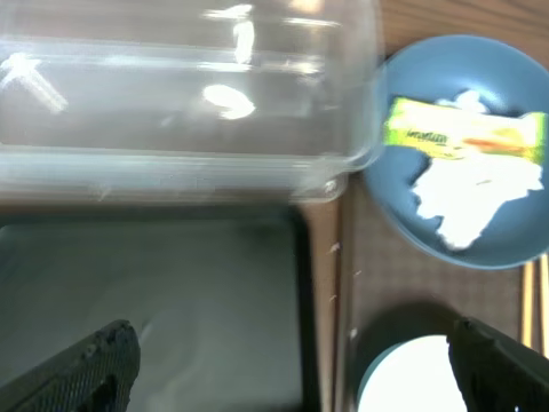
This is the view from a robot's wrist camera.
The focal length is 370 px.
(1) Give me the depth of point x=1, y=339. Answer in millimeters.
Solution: 294
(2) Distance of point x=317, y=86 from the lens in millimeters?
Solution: 347
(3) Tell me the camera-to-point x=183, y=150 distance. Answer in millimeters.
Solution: 330
